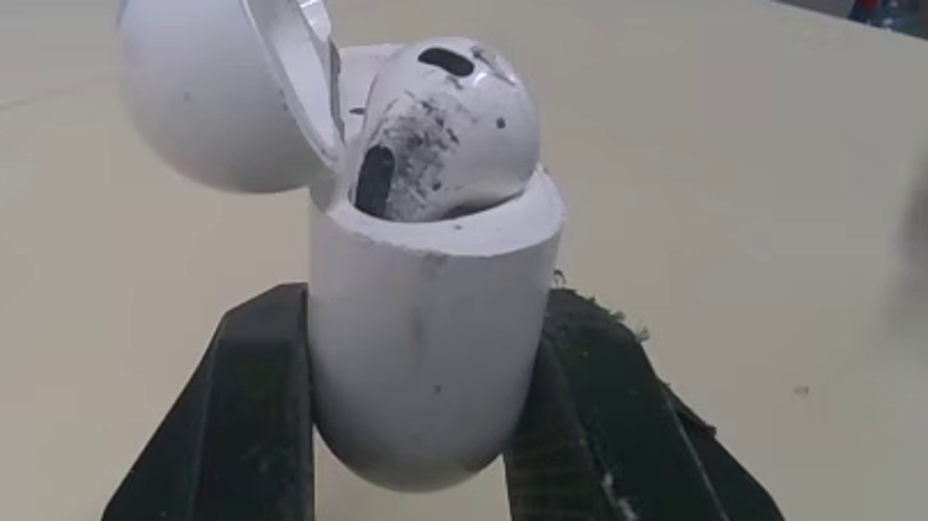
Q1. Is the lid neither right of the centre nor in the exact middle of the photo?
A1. yes

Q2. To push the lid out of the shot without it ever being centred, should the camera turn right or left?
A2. right

